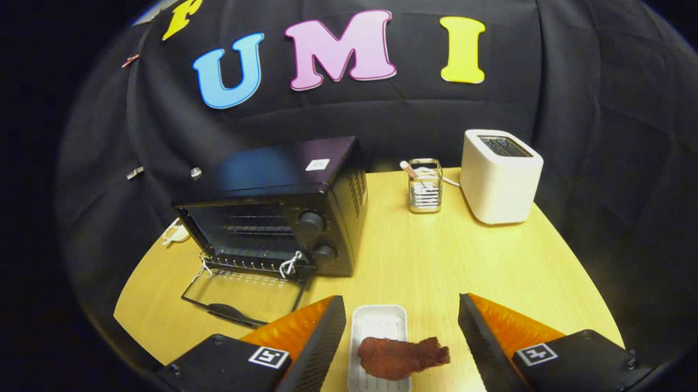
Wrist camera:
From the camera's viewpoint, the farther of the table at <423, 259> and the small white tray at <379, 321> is the table.
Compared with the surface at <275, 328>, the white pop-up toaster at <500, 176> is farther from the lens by 9.7 inches.
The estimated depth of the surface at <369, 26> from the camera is 23.3 inches.
